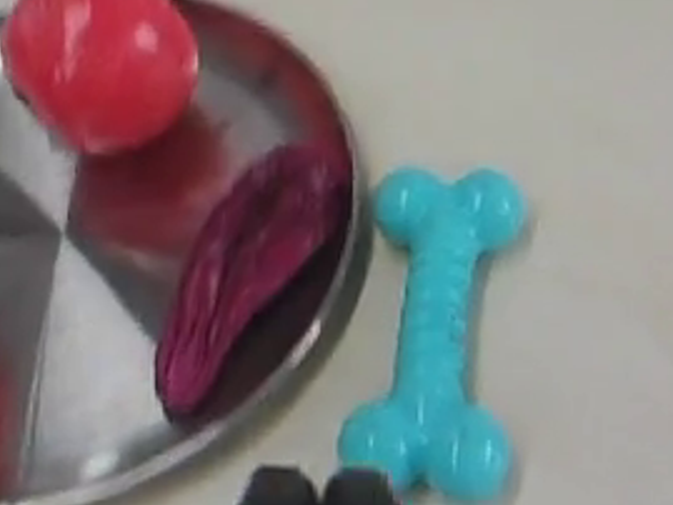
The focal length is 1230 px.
- Checking: how far is the spot at (211, 418) from the bone near (436, 336) in cm? Digits only.
= 9
- Where along the depth axis is the spot at (501, 363), counting from the camera in cm? Digits only.
= 47
- Estimate the camera's range to the bone near (436, 336). (in cm) Digits only.
= 45
- Work out how far the spot at (18, 361) is from the camera's viewpoint. (in cm) Digits only.
= 49
